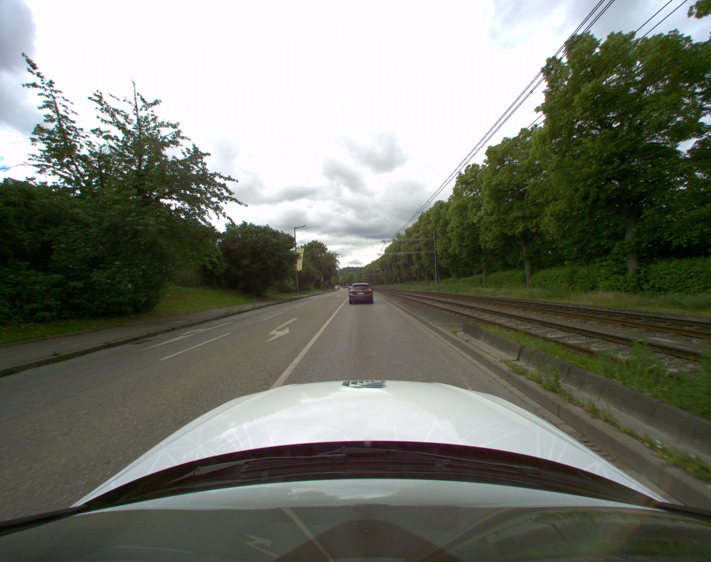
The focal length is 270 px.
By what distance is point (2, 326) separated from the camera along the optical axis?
8.32 metres

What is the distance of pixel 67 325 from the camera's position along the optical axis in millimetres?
9764

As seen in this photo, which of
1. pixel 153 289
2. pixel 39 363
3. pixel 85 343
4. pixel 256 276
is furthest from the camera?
pixel 256 276

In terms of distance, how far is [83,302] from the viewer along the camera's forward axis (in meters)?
10.5

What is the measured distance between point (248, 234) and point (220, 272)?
489 centimetres

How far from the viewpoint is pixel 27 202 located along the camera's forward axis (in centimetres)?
939

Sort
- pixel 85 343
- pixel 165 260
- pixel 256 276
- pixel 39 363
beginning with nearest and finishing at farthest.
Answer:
pixel 39 363 → pixel 85 343 → pixel 165 260 → pixel 256 276

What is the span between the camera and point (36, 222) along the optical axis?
10.2 metres

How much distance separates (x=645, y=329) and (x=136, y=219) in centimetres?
1673

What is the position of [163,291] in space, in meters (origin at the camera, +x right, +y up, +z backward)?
(-10.38, -0.63, -14.02)

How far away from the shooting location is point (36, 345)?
7.52 metres

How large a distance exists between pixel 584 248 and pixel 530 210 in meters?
4.30

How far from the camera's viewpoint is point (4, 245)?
29.5 ft

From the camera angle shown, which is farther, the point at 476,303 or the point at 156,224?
the point at 476,303

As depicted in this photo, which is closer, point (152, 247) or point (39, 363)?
point (39, 363)

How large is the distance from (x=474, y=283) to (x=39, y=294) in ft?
109

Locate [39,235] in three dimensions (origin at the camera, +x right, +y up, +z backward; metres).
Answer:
(-12.03, 1.62, -9.96)

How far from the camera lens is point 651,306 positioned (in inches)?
389

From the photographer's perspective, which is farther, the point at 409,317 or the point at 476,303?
the point at 476,303

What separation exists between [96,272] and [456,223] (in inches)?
1109

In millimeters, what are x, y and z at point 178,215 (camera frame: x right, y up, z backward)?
(-7408, 2564, -10826)

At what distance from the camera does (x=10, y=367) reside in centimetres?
564

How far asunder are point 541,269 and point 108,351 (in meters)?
26.3
